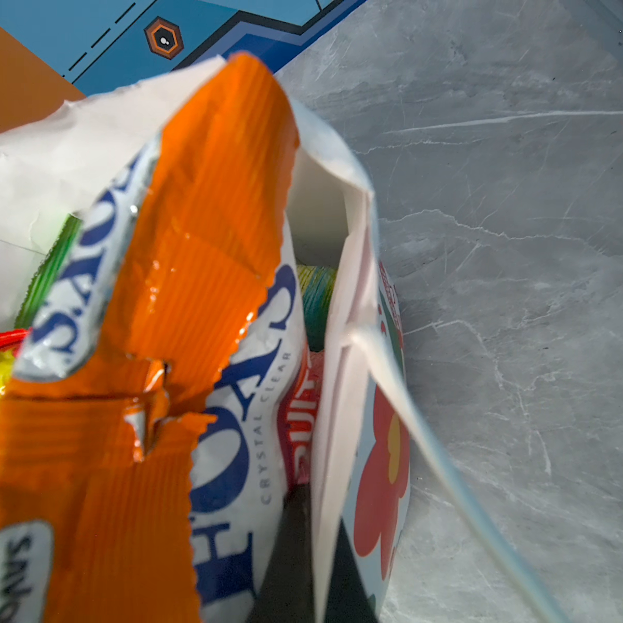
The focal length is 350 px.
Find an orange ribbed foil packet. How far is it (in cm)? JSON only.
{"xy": [110, 543], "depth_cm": 5.8}
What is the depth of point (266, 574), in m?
0.065
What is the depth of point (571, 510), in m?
0.237
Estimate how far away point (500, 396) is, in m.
0.274
